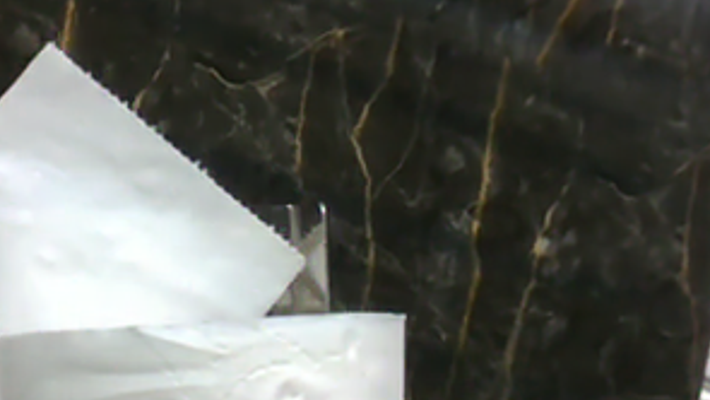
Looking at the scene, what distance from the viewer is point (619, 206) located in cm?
38.2

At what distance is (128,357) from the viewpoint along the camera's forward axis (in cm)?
21.1

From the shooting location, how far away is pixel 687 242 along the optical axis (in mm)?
391

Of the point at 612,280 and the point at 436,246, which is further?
the point at 612,280

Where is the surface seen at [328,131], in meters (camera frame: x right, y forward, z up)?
(-0.008, 0.345, 0.022)

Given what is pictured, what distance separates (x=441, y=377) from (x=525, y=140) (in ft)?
0.27

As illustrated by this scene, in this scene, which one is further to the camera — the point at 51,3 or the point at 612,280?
the point at 612,280

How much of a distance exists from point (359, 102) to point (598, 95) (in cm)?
8.6

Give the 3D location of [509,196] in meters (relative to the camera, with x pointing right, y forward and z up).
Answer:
(0.050, 0.367, 0.001)

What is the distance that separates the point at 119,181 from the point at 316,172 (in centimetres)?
7.9

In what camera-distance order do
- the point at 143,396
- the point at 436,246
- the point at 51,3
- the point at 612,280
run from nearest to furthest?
1. the point at 143,396
2. the point at 51,3
3. the point at 436,246
4. the point at 612,280

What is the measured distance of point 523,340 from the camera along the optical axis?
36.7cm

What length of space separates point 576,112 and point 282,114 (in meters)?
0.10

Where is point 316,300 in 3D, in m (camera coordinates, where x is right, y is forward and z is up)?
(-0.012, 0.339, -0.031)

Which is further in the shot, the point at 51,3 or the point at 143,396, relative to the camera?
the point at 51,3

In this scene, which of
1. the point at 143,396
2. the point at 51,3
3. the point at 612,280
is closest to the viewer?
the point at 143,396

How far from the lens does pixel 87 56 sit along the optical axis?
318mm

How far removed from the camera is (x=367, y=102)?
1.149ft

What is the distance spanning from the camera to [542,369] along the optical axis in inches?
14.53

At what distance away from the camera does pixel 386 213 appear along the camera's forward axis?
0.35 m

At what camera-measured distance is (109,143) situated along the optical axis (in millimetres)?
293

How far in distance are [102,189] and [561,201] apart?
165 mm

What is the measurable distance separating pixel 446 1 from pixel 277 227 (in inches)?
3.72
